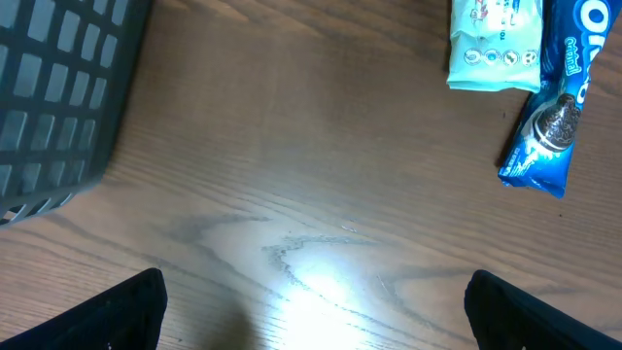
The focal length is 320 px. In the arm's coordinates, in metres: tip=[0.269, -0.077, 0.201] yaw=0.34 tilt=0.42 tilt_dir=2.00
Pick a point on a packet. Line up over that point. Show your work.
Packet: at (496, 37)
Where the gripper would land: (319, 202)
Gap right in the image ≈ 0.145 m
Gap up in the image ≈ 0.143 m
Image right, in the arm's axes = (cos(yaw), sin(yaw)) = (cos(0.34), sin(0.34)) = (0.943, 0.333)
Image up, in the arm's axes = (-sin(yaw), cos(yaw)) = (-0.333, 0.943)
Move = gap right * image right + gap up * image up = 0.145 * (0.943, 0.333) + 0.143 * (-0.333, 0.943) = (0.089, 0.183) m
New position = tip + move = (0.269, -0.077) + (0.089, 0.183) = (0.358, 0.106) m
Length of the move = sqrt(0.089^2 + 0.183^2) = 0.203 m
Lined up before moving (within 0.02 m)? 0.203 >= 0.02, so no
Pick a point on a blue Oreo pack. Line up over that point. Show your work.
Blue Oreo pack: at (579, 20)
Where the gripper would land: (319, 202)
Gap right in the image ≈ 0.202 m
Gap up in the image ≈ 0.150 m
Image right, in the arm's axes = (cos(yaw), sin(yaw)) = (cos(0.34), sin(0.34)) = (0.943, 0.333)
Image up, in the arm's axes = (-sin(yaw), cos(yaw)) = (-0.333, 0.943)
Move = gap right * image right + gap up * image up = 0.202 * (0.943, 0.333) + 0.150 * (-0.333, 0.943) = (0.141, 0.209) m
New position = tip + move = (0.269, -0.077) + (0.141, 0.209) = (0.410, 0.132) m
Length of the move = sqrt(0.141^2 + 0.209^2) = 0.252 m
Lined up before moving (within 0.02 m)? 0.252 >= 0.02, so no
